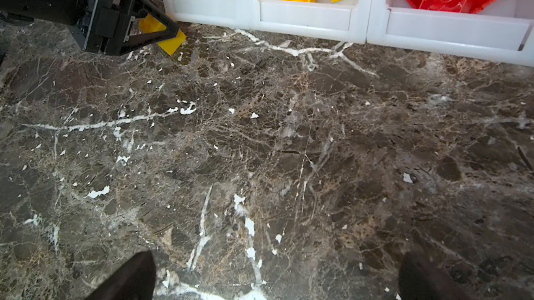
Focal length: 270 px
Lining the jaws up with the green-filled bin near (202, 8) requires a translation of 7.9 centimetres left and 5.3 centimetres up.
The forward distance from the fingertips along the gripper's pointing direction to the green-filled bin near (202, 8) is 25.7 centimetres.
